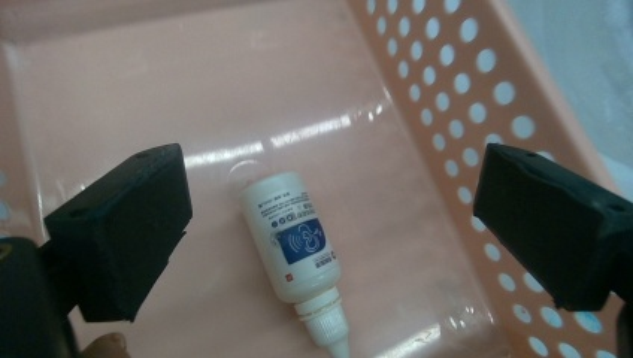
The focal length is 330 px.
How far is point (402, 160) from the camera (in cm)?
18.6
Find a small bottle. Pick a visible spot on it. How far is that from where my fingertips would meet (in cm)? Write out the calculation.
Where the fingertips would meet: at (331, 165), depth ≈ 10.8 cm
Small bottle: at (296, 249), depth ≈ 13.3 cm
Forward = object depth − fingertip depth = 13.3 − 10.8 = 2.5 cm
Right of the fingertips ≈ -1.3 cm
Down from the fingertips ≈ 3.3 cm
Straight-line distance = √(forward² + right² + down²) = √(2.5² + (-1.3)² + 3.3²) = 4.3 cm
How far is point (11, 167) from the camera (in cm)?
14.3
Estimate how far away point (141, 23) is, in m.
0.185
